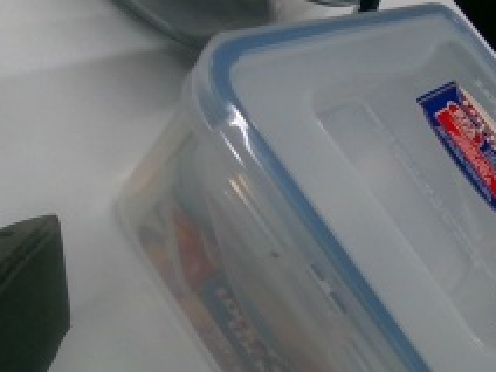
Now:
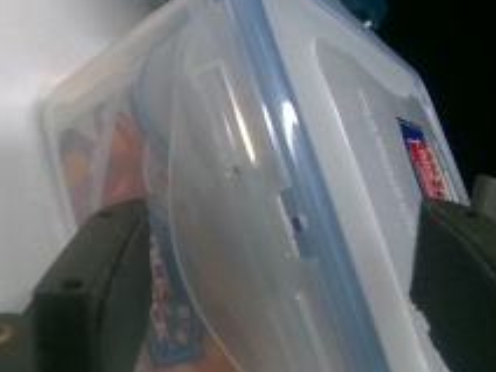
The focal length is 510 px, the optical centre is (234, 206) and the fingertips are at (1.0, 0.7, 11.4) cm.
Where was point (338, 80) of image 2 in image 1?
[341, 117]
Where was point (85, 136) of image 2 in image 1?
[155, 231]
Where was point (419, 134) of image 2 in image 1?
[452, 92]
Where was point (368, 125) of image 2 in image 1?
[383, 138]
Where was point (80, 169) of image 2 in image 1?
[161, 256]
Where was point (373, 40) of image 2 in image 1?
[376, 22]
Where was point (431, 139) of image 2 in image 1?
[471, 80]
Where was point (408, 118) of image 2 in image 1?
[433, 86]
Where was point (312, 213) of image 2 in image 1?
[338, 275]
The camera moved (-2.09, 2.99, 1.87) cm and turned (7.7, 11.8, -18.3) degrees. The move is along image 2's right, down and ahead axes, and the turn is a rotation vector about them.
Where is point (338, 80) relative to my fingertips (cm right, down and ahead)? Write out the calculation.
Match in image 1: (341, 117)
Lens distortion: small
Corrected for the turn = (341, 117) rotated by (-7.7, -11.8, 18.3) degrees = (246, 207)
Parallax in y = 207 - 80 = 127 px
Pixels from centre = 207 - 206 = 1 px
Depth = (focal length * move down - pixels from centre * move ahead) / parallax = (510 * 2.99 - 1 * 1.87) / 127 = (1524.9 - 1.87) / 127 = 1523.03 / 127 = 12.0 cm
Right of the camera = (x - centre x) * depth / focal length = (338 - 234) * 12.0 / 510 = 2.4 cm
Down from the camera = (y - centre y) * depth / focal length = (80 - 206) * 12.0 / 510 = -3.0 cm
Offset = (right, down, depth) - fingertips = (2.4, -3.0, 12.0) - (1.0, 0.7, 11.4) = (1.4, -3.7, 0.6) cm
Between the fingers? no
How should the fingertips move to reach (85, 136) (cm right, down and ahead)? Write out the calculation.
Match in image 1: (155, 231)
Lens distortion: small
Corrected for the turn = (155, 231) rotated by (-7.7, -11.8, 18.3) degrees = (27, 257)
Parallax in y = 257 - 136 = 121 px
Pixels from centre = 257 - 206 = 51 px
Depth = (focal length * move down - pixels from centre * move ahead) / parallax = (510 * 2.99 - 51 * 1.87) / 121 = (1524.9 - 95.37) / 121 = 1429.53 / 121 = 11.8 cm
Right of the camera = (x - centre x) * depth / focal length = (85 - 234) * 11.8 / 510 = -3.4 cm
Down from the camera = (y - centre y) * depth / focal length = (136 - 206) * 11.8 / 510 = -1.6 cm
Offset = (right, down, depth) - fingertips = (-3.4, -1.6, 11.8) - (1.0, 0.7, 11.4) = (-4.4, -2.3, 0.4) cm
Between the fingers? no
